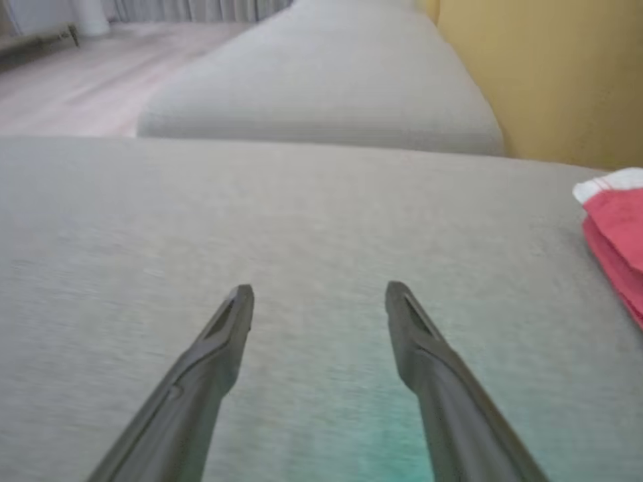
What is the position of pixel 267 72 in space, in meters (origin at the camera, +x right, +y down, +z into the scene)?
(-0.085, -0.263, 0.534)

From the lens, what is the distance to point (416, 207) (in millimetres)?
221

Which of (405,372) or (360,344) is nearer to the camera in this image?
(405,372)

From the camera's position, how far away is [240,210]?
20.7 centimetres

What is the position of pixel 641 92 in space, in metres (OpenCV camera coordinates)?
(0.348, -0.161, 0.359)

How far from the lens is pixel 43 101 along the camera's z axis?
1.53m

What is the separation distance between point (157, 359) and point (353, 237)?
118mm

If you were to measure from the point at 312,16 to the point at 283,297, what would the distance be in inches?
41.39

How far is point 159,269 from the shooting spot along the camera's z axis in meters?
0.17

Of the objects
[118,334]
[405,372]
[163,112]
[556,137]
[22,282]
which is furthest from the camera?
[163,112]

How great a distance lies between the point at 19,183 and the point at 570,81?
1.900ft

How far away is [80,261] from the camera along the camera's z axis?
0.17 meters

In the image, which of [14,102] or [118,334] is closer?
[118,334]

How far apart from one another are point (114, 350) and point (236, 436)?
0.210ft

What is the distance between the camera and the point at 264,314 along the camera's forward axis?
0.15m

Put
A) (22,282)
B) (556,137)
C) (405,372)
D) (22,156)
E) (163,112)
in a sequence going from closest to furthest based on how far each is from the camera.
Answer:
(405,372), (22,282), (22,156), (556,137), (163,112)

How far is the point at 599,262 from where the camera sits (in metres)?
0.19

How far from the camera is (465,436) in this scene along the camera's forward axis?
0.06 meters

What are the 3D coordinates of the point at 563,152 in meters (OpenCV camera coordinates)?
(0.314, -0.115, 0.436)

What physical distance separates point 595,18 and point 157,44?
9.100 ft

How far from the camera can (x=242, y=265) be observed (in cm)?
16.9

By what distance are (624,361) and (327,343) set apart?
130 mm

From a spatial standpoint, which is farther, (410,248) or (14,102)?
(14,102)
